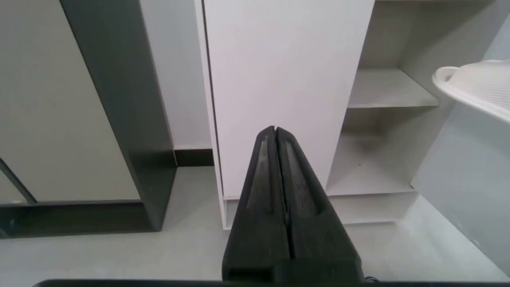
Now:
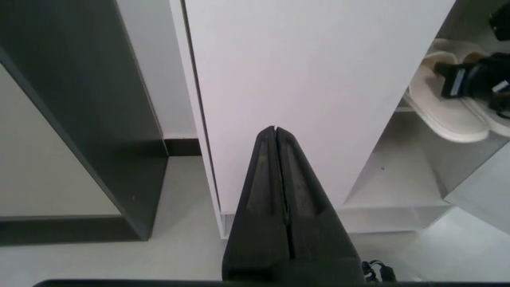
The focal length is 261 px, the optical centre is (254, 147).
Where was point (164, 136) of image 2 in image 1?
[174, 147]
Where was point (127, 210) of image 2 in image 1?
[145, 197]
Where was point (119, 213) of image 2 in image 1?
[139, 199]
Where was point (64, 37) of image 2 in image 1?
[116, 54]
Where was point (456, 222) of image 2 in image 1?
[430, 214]
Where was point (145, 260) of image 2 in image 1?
[156, 248]
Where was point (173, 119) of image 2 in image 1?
[183, 131]
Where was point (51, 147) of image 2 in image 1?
[99, 130]
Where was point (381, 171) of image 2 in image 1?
[357, 166]
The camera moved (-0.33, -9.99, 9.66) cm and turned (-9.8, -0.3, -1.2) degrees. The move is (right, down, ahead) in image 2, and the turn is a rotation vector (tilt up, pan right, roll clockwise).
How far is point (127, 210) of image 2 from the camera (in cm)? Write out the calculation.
Same point in image 1: (145, 197)
Lens distortion: small
Without the rotation = (145, 197) rotated by (9.8, 0.3, 1.2) degrees = (148, 149)
Parallax in y = 149 − 210 = -61 px
Pixels from centre = 149 − 147 = 2 px
Depth = (focal length × move down − pixels from centre × move ahead) / parallax = (261 × (-9.99) − 2 × 9.66) / (-61) = (-2607.39 − 19.32) / (-61) = -2626.71 / (-61) = 43.1 cm
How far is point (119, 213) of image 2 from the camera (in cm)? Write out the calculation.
Same point in image 1: (139, 199)
Lens distortion: small
Without the rotation = (139, 199) rotated by (9.8, 0.3, 1.2) degrees = (142, 151)
Parallax in y = 151 − 213 = -62 px
Pixels from centre = 151 − 147 = 4 px
Depth = (focal length × move down − pixels from centre × move ahead) / parallax = (261 × (-9.99) − 4 × 9.66) / (-62) = (-2607.39 − 38.64) / (-62) = -2646.03 / (-62) = 42.7 cm
